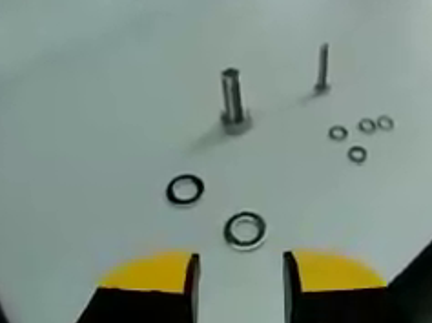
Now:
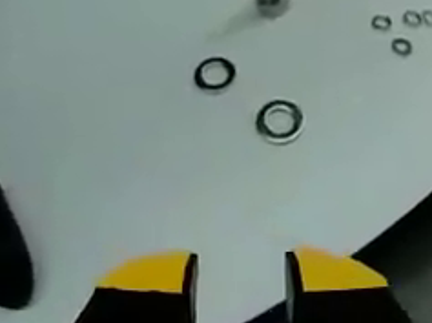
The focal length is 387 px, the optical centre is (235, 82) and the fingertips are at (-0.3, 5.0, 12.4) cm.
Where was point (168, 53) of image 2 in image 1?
[141, 170]
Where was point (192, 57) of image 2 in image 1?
[164, 174]
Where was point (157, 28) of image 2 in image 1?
[132, 146]
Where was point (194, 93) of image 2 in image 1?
[166, 208]
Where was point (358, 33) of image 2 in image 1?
[316, 145]
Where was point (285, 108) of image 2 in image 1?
[249, 218]
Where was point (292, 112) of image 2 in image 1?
[256, 222]
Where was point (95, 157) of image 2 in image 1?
[78, 264]
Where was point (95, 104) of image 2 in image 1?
[76, 216]
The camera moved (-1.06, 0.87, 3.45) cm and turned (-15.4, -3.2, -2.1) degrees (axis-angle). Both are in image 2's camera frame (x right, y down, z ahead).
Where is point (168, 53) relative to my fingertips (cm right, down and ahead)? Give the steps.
In image 1: (141, 170)
Lens distortion: small
With the camera's turn undone = (141, 170) rotated by (15.4, 3.2, 2.1) degrees = (164, 61)
Shift in y = 61 − 53 = 8 px, too small to triangulate
Estimated depth ≈ 34.1 cm
Right of the camera = (x − centre x) × depth / focal length = (168 − 235) × 34.1 / 387 = -5.9 cm
Down from the camera = (y − centre y) × depth / focal length = (53 − 82) × 34.1 / 387 = -2.6 cm
Offset = (right, down, depth) − fingertips = (-5.9, -2.6, 34.1) − (-0.3, 5.0, 12.4) = (-5.6, -7.6, 21.7) cm
Between the fingers? no
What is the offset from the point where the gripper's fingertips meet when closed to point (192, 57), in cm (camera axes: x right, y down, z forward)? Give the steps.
In image 1: (164, 174)
Lens distortion: small
With the camera's turn undone = (164, 174) rotated by (15.4, 3.2, 2.1) degrees = (186, 66)
Shift in y = 66 − 57 = 9 px, too small to triangulate
Estimated depth ≈ 33.6 cm
Right of the camera = (x − centre x) × depth / focal length = (192 − 235) × 33.6 / 387 = -3.7 cm
Down from the camera = (y − centre y) × depth / focal length = (57 − 82) × 33.6 / 387 = -2.2 cm
Offset = (right, down, depth) − fingertips = (-3.7, -2.2, 33.6) − (-0.3, 5.0, 12.4) = (-3.4, -7.2, 21.2) cm
Between the fingers? no
